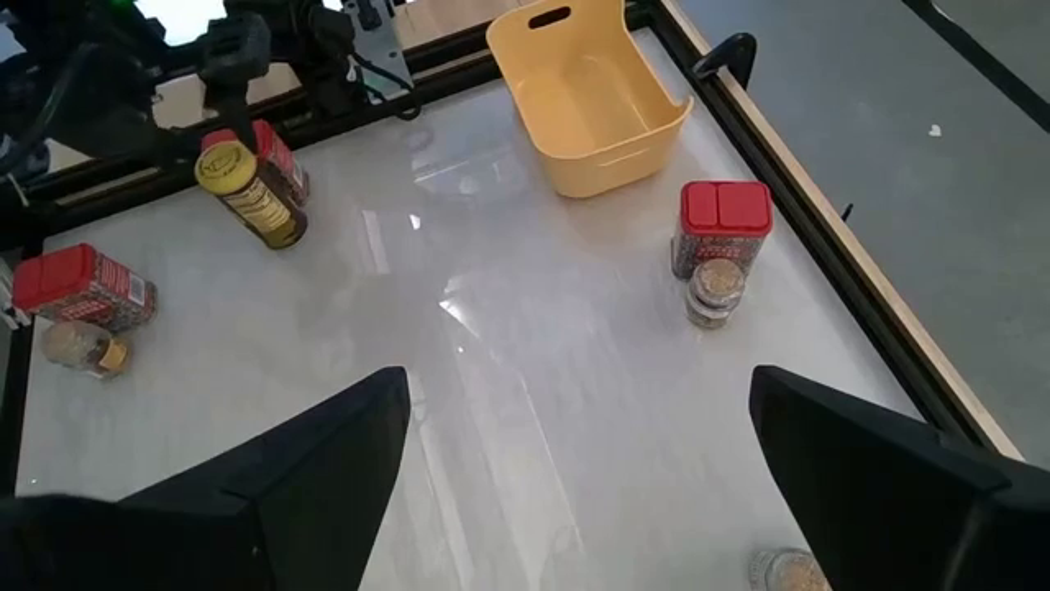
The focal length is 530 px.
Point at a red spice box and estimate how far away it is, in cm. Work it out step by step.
Location: (727, 207)
Edge pixels: (676, 230), (770, 230)
Size in pixels = 770 - 676 = 94 px
Real size ≈ 6.8 cm
Distance from the camera = focal length * real size / size in pixels = 530 * 6.8 / 94 = 38.3 cm
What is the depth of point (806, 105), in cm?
162.6
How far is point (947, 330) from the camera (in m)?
1.274
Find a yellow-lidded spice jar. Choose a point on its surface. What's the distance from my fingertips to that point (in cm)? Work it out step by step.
Where the fingertips would meet: at (583, 387), depth ≈ 10.9 cm
Yellow-lidded spice jar: at (241, 179), depth ≈ 45.4 cm
Ahead = object depth - fingertip depth = 45.4 - 10.9 = 34.5 cm
Right of the fingertips ≈ -26.0 cm
Down from the fingertips ≈ -11.9 cm
Distance = sqrt(ahead^2 + right^2 + down^2) = sqrt(34.5^2 + (-26.0)^2 + (-11.9)^2) = 44.8 cm
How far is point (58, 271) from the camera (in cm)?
45.4
